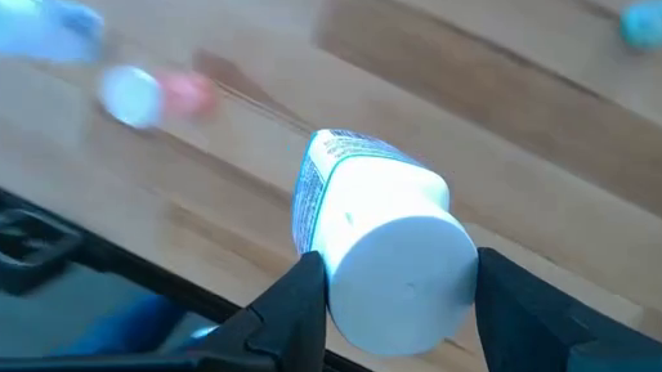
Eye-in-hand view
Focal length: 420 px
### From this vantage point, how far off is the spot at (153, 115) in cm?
20.6 centimeters

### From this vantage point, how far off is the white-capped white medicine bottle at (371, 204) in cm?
10.0 centimeters

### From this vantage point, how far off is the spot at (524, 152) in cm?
23.4 centimeters

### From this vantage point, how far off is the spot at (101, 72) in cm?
27.5 centimeters

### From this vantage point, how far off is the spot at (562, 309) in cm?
6.9 centimeters

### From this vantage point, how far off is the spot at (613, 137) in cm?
22.2 centimeters

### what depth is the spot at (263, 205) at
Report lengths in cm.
27.6 centimeters

